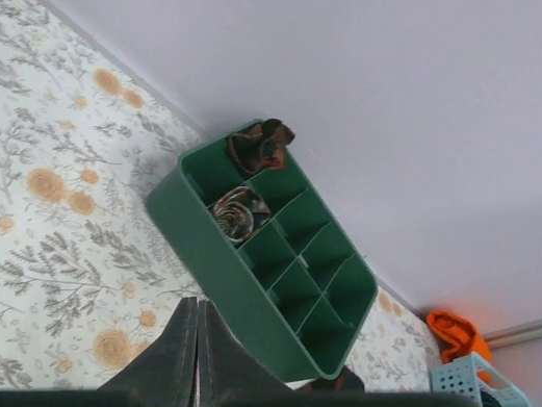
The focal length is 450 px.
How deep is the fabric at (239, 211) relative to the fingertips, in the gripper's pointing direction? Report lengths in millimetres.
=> It's 318 millimetres.
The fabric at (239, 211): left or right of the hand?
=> For the fabric at (239, 211), it's right.
